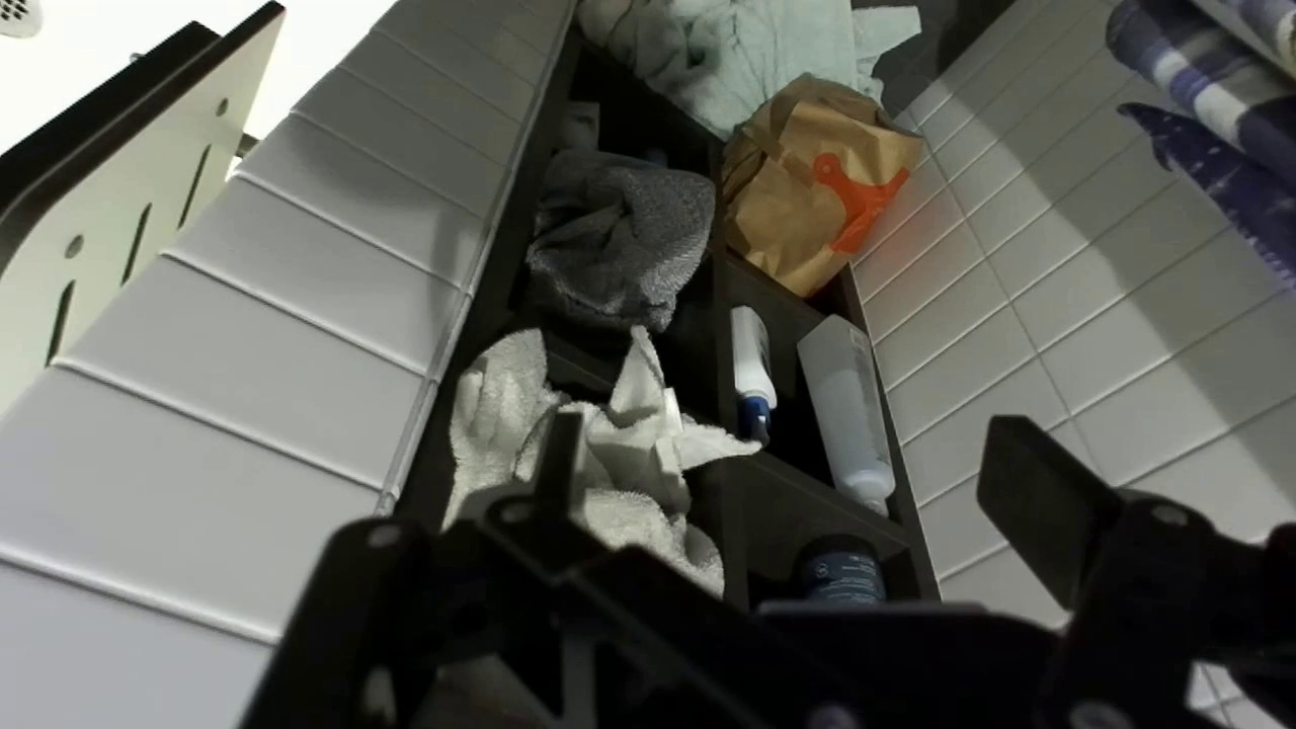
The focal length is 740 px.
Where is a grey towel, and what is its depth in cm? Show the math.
Location: (628, 211)
Edge pixels: (599, 326), (637, 160)
Apparent size = √((637 − 599)² + (326 − 160)²) = 170 px
Physical size ≈ 15.3 cm
Depth = focal length × physical size / apparent size = 740 × 15.3 / 170 = 66.6 cm
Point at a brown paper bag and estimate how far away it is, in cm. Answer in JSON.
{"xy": [821, 160], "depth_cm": 75.7}
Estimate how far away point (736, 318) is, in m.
0.688
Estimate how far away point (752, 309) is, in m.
0.726
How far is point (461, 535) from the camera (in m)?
0.118
